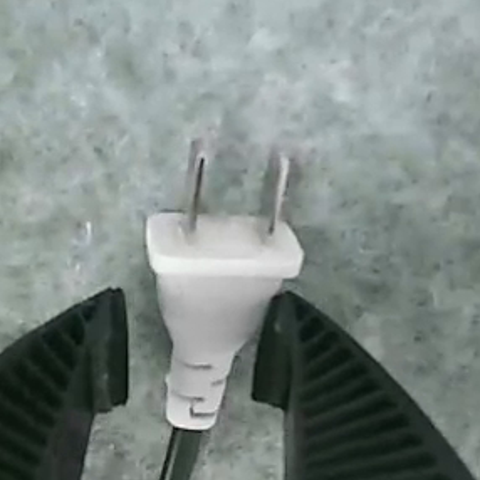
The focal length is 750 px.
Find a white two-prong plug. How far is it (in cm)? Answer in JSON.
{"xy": [220, 266], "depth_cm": 11.5}
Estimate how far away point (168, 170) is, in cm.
12.4
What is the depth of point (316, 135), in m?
0.123
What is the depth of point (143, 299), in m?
0.131
